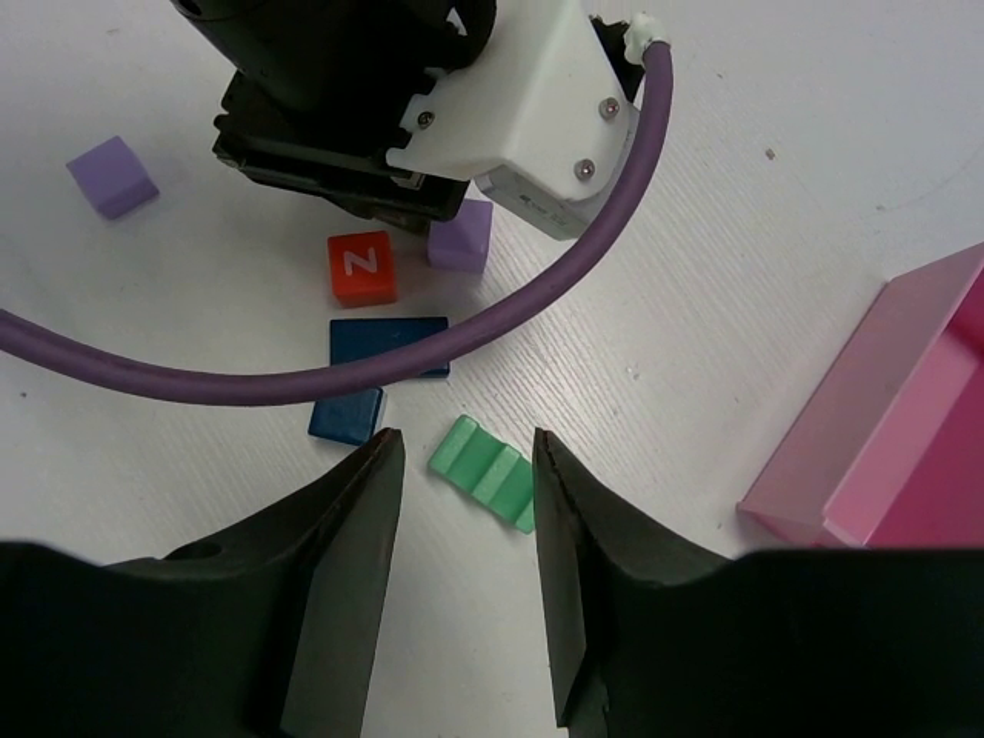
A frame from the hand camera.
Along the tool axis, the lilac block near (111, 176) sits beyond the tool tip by 19 cm.
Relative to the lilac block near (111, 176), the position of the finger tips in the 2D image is lower.
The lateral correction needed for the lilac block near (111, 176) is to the left.
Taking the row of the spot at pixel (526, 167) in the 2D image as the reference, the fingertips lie below it.
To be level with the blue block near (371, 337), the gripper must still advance 13 cm.
